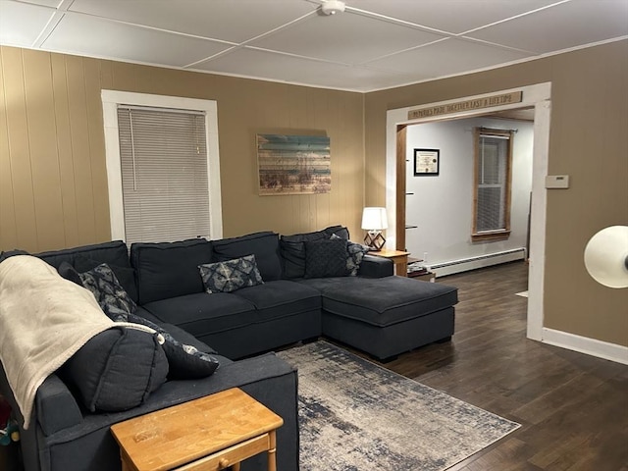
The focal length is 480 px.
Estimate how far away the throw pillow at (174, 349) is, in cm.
196.8
